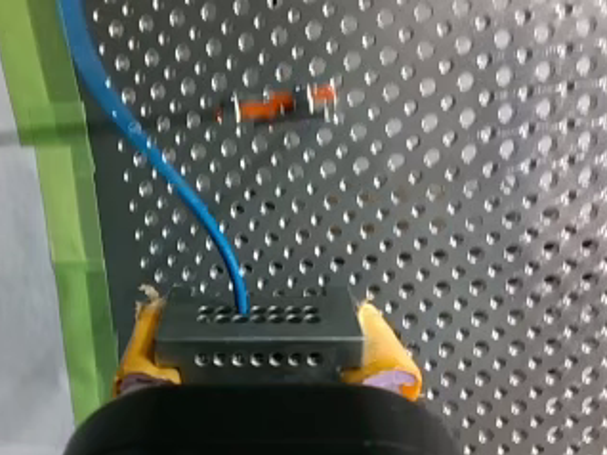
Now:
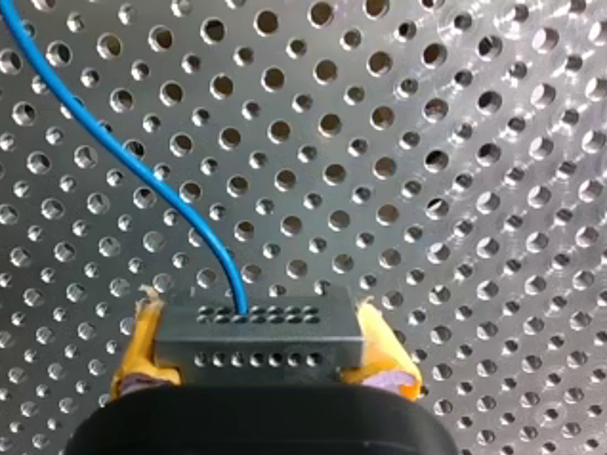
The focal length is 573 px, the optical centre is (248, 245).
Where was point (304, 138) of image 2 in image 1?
[463, 385]
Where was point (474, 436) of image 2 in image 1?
out of view
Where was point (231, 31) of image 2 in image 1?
[421, 321]
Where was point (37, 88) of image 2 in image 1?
hidden
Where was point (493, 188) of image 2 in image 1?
[594, 428]
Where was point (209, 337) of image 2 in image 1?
moved
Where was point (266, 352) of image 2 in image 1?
moved
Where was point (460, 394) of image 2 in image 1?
out of view
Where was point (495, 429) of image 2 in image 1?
out of view
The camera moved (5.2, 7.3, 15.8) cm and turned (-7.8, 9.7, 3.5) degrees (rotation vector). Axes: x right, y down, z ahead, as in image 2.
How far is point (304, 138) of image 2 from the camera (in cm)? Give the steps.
Same point in image 1: (463, 385)
Lens distortion: small
With the camera's turn undone = (463, 385) rotated by (7.8, -9.7, -3.5) degrees = (360, 290)
Parallax in y = 290 − 138 = 152 px
Pixels from centre = 290 − 245 = 45 px
Depth = (focal length × move down − pixels from centre × move ahead) / parallax = (573 × 7.3 − 45 × 15.8) / 152 = (4182.9 − 711) / 152 = 3471.9 / 152 = 22.8 cm
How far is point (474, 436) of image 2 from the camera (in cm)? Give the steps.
Same point in image 1: out of view, so can't triangulate
Estimated depth ≈ 28.0 cm
